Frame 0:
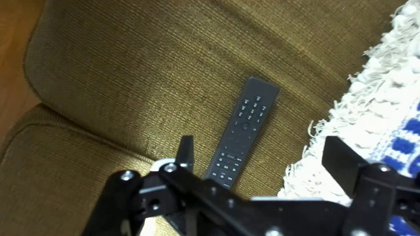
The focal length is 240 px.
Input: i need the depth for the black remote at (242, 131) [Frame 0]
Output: 341 millimeters
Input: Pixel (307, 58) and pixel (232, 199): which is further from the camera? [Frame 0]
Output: Pixel (307, 58)
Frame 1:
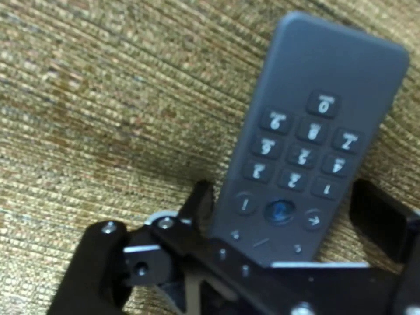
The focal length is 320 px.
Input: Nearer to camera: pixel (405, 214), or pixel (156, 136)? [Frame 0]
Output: Pixel (405, 214)
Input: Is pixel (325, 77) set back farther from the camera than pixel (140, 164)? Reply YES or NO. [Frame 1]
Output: NO
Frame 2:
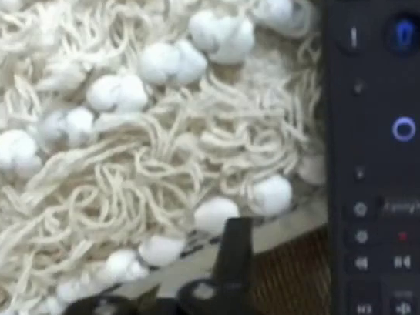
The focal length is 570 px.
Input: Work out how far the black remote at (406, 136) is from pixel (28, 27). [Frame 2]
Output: 122 millimeters
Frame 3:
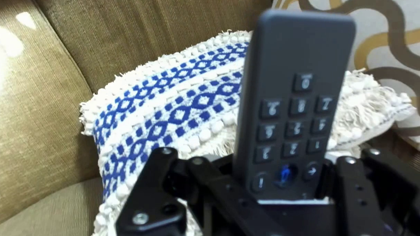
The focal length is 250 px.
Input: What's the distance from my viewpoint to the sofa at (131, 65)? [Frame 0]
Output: 315 millimeters
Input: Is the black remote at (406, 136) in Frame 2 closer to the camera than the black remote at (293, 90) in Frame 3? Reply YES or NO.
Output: NO
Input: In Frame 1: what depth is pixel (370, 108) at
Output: 112 millimeters
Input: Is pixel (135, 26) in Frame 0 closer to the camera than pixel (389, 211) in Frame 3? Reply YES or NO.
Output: NO
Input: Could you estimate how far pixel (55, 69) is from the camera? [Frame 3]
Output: 600 millimeters
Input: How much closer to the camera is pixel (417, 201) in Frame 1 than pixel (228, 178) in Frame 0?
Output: 219 millimeters
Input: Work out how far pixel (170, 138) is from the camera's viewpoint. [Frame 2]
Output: 175 millimeters
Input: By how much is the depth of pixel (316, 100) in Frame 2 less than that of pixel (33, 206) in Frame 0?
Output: 183 millimeters
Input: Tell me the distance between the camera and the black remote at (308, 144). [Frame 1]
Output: 116 millimeters
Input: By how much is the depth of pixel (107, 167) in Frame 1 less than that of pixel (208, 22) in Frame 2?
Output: 40 millimeters
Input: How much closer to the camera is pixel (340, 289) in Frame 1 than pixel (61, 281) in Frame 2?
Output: 104 millimeters
